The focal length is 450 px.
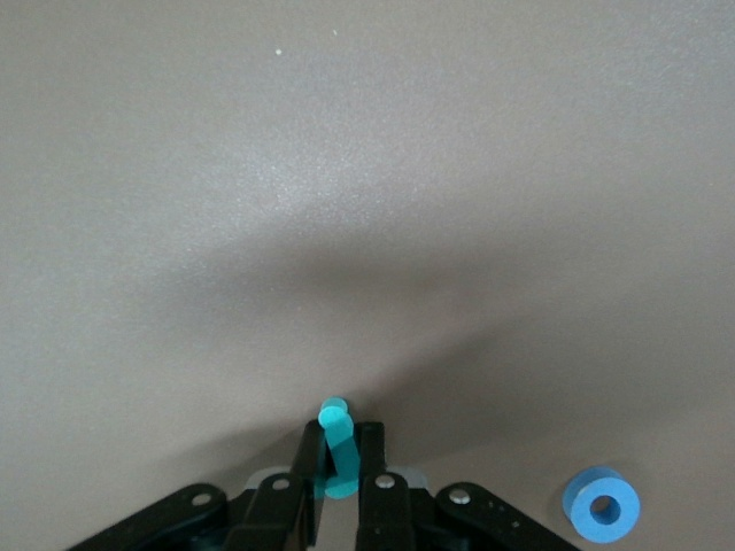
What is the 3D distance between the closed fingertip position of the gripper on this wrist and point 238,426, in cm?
3.9

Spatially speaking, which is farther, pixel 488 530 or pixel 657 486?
pixel 657 486

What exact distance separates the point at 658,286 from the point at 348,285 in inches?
4.26

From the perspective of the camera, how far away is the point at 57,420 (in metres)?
0.152

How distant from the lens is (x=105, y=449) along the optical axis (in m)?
0.153

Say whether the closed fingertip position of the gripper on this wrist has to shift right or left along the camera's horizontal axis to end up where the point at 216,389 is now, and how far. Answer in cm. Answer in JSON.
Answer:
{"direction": "left", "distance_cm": 4.3}

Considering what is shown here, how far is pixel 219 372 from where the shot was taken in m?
0.152

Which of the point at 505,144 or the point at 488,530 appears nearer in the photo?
the point at 488,530

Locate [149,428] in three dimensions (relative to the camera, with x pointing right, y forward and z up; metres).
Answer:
(-0.077, 0.153, -0.051)

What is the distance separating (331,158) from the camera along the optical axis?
5.75 inches

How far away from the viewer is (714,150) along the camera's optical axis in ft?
0.493

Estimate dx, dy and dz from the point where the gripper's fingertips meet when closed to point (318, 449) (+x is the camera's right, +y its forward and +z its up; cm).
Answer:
(-0.6, -2.4, 0.9)

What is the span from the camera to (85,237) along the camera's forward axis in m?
0.146

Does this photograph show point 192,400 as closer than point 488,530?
No

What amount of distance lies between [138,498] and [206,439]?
0.033m

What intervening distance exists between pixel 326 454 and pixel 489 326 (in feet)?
0.234

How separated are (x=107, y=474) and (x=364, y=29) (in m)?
0.174

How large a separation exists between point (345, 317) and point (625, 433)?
109 millimetres

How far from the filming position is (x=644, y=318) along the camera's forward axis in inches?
6.11

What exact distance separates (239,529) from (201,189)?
0.102 meters

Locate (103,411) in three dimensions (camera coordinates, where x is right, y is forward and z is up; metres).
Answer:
(-0.092, 0.152, -0.045)

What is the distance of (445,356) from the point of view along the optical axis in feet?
0.505

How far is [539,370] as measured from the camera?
15.6 centimetres

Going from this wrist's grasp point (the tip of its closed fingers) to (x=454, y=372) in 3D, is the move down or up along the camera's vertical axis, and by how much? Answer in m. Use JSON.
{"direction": "up", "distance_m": 0.030}

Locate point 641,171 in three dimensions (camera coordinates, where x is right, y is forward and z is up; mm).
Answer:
(92, 150, 37)
